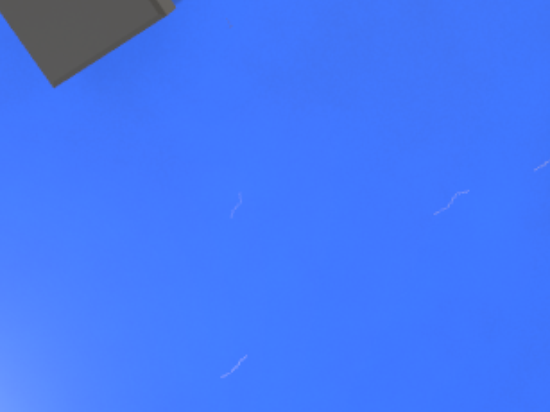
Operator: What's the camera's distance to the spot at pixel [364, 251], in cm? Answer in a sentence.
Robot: Seen from the camera, the spot at pixel [364, 251] lies at a depth of 22.0 centimetres.
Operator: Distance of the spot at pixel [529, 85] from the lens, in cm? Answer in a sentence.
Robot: In camera coordinates, the spot at pixel [529, 85] has a depth of 20.8 centimetres.
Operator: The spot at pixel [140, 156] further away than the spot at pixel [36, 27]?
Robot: Yes
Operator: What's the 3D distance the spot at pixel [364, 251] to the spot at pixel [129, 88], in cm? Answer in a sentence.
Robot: Between the spot at pixel [364, 251] and the spot at pixel [129, 88], the distance is 6.9 centimetres.
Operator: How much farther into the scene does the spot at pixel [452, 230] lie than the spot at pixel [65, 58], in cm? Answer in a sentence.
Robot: Along the depth axis, the spot at pixel [452, 230] lies beyond the spot at pixel [65, 58] by 3.6 centimetres.
